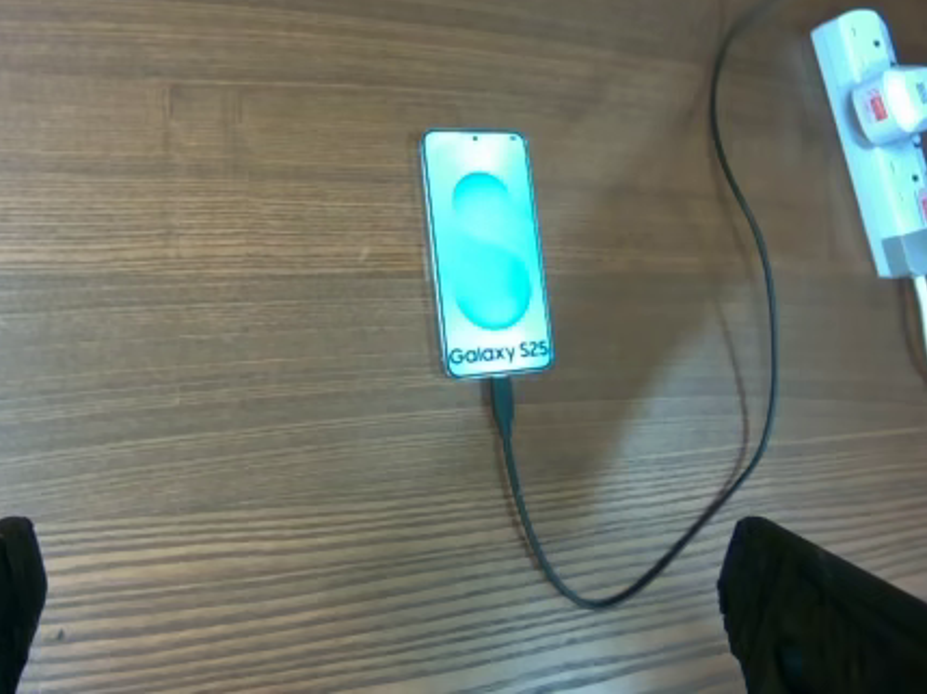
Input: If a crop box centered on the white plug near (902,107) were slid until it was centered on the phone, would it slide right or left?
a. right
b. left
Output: b.
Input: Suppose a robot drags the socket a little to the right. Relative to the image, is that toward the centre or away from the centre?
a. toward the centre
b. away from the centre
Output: b.
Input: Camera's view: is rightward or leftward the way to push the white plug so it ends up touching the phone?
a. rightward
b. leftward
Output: b.
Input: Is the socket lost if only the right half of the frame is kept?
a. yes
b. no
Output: b.
